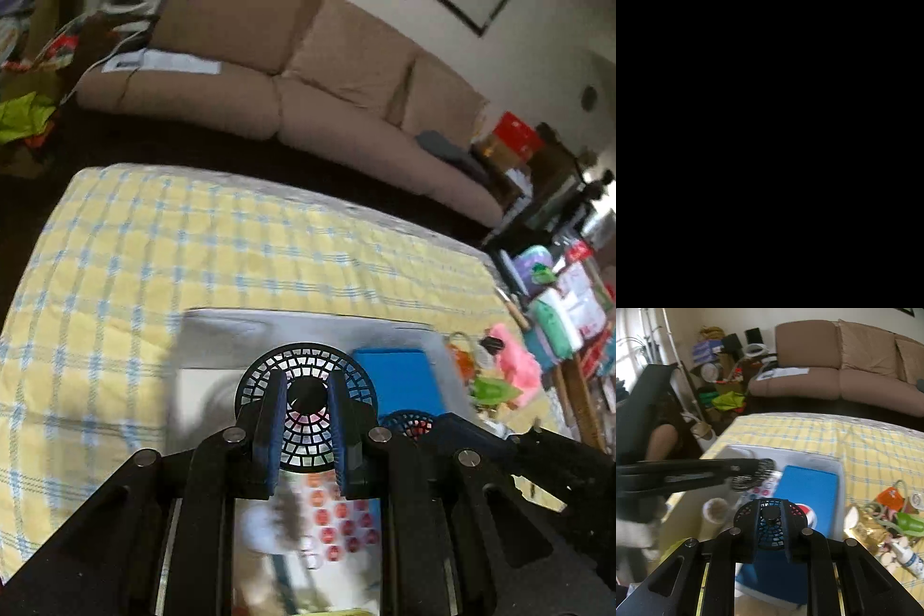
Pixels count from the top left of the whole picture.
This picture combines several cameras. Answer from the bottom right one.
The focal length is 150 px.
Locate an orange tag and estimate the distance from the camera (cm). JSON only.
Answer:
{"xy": [890, 496], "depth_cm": 16.9}

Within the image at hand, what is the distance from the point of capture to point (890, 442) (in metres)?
0.269

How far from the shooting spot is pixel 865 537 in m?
0.134

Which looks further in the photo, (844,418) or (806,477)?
(844,418)

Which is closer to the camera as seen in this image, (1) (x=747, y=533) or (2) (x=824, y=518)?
(1) (x=747, y=533)

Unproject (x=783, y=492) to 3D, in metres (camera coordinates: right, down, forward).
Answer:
(0.017, 0.037, 0.177)

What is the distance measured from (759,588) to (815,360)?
146.7 centimetres

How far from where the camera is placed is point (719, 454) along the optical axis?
0.781 feet

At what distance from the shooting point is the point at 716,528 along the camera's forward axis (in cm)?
18.5

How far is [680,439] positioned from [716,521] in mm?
728

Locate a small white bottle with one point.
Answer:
(911, 559)

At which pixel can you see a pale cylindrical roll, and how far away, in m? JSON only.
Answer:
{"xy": [714, 509], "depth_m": 0.179}

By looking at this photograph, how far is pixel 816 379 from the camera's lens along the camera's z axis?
0.767 meters

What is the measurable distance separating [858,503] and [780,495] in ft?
0.443

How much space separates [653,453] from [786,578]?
768 mm

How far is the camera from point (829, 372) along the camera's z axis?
849 millimetres

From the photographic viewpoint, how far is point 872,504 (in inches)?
6.84

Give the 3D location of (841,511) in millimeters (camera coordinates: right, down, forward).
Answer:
(74, 51, 132)

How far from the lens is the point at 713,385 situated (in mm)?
1353

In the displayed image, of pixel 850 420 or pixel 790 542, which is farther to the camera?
pixel 850 420
